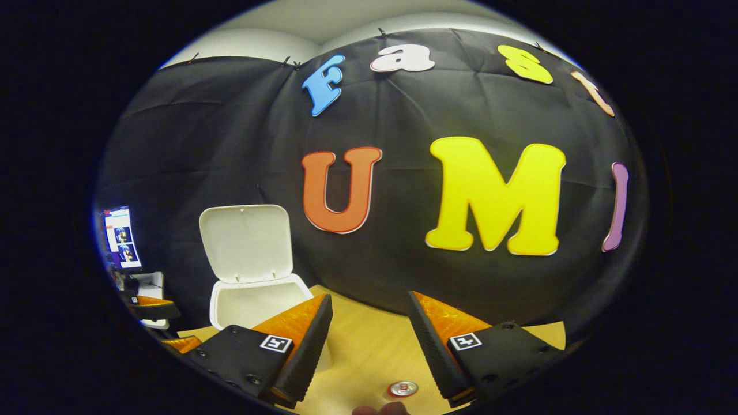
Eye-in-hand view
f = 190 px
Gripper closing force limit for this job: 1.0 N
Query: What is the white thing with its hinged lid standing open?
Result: A white plastic bin
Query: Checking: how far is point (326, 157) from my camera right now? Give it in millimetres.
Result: About 582 millimetres from the camera.
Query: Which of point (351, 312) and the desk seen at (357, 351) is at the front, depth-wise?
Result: Should be the desk seen at (357, 351).
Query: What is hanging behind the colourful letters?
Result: A black cloth backdrop
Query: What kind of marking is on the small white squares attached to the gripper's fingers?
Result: Black and white square-coded markers
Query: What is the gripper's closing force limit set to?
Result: The closing force limit is set to 1.0 N.
